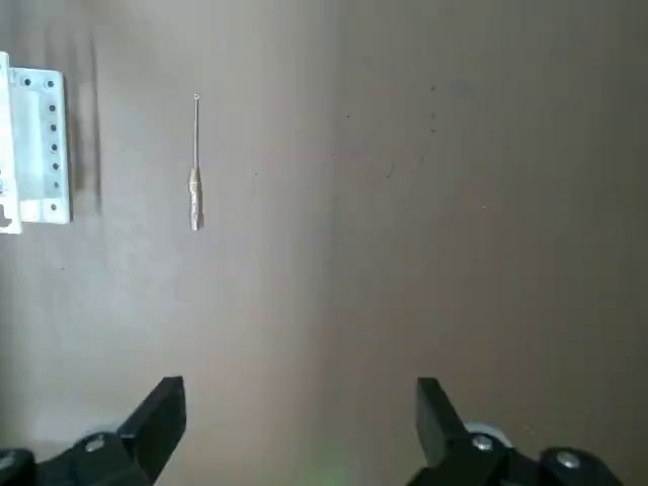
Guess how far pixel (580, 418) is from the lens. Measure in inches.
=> Close to 24.2 inches.
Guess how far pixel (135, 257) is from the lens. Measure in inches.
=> Close to 23.8 inches.
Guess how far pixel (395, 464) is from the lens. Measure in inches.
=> Close to 25.5 inches.
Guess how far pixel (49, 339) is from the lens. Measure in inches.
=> Close to 25.2 inches.
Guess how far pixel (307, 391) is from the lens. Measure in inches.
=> Close to 24.9 inches.
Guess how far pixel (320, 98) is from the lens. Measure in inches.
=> Close to 21.5 inches.
